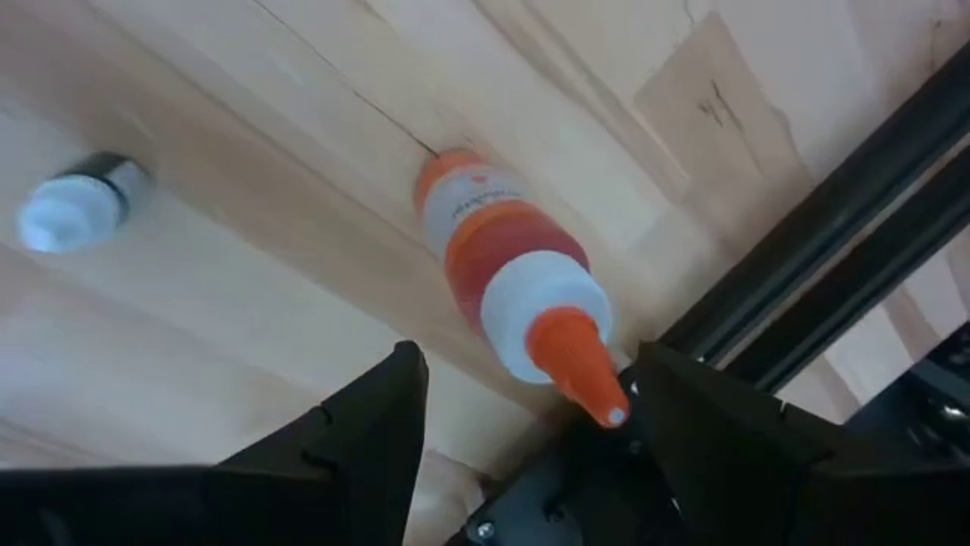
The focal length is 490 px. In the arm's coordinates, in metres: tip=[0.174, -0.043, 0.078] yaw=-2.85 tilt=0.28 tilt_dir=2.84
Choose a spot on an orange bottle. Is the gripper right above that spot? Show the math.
Orange bottle: pixel (516, 281)
Going straight down, the gripper lands at: (534, 359)
Error right in the picture ≈ -0.002 m
Error up in the picture ≈ 0.016 m
Picture right, in the arm's axes = (cos(yaw), sin(yaw)) = (cos(-2.85), sin(-2.85)) = (-0.958, -0.287)
Picture up, in the arm's axes = (-sin(yaw), cos(yaw)) = (0.287, -0.958)
Move = error right * picture right + error up * picture up = -0.002 * (-0.958, -0.287) + 0.016 * (0.287, -0.958) = (0.007, -0.015) m
New position = tip + move = (0.174, -0.043) + (0.007, -0.015) = (0.181, -0.058) m
Distance to move = sqrt(0.007^2 + (-0.015)^2) = 0.017 m
Lined up (within 0.02 m)? 0.017 < 0.02, so yes
